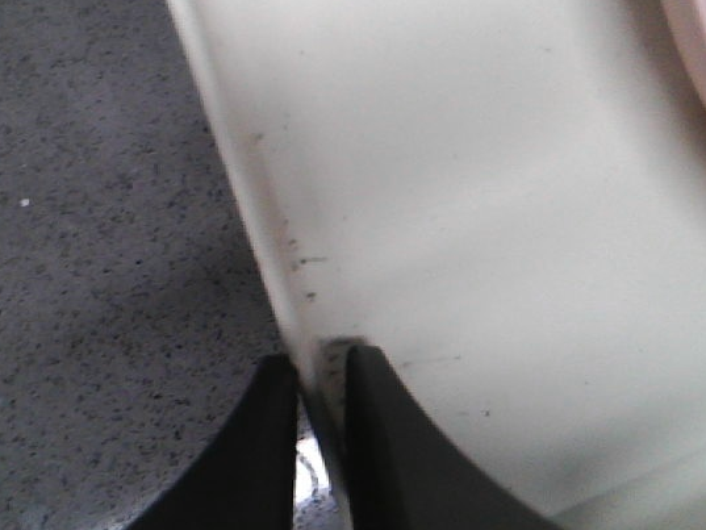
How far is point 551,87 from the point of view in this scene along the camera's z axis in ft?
0.408

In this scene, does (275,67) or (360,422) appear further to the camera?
(275,67)

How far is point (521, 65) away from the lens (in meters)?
0.123

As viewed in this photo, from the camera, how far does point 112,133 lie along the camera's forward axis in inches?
10.71

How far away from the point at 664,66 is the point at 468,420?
78 millimetres

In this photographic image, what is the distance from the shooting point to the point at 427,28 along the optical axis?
0.401 ft

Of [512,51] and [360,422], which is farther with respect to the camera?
[512,51]

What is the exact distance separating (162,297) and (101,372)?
3.9cm

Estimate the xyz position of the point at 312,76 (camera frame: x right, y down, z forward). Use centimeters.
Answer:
(-0.8, -3.6, 12.4)

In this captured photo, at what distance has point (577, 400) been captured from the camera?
135mm

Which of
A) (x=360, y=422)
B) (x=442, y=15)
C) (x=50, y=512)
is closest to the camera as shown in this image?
(x=360, y=422)

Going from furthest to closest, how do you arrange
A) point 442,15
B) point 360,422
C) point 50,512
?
point 50,512
point 442,15
point 360,422

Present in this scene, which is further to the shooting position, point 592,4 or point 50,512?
point 50,512

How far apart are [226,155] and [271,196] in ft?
0.054

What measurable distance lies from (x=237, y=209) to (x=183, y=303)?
0.147 ft

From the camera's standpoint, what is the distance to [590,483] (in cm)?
13.8

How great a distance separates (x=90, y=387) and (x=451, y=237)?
19.1 cm

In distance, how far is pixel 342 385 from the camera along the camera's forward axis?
0.428 feet

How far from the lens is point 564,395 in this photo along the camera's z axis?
13.5 cm

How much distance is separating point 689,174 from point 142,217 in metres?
0.210

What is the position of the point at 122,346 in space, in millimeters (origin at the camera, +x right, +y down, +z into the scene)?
(-94, 33, 265)

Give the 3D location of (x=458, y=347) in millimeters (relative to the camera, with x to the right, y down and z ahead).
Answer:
(21, 17, 133)

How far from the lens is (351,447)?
110 mm
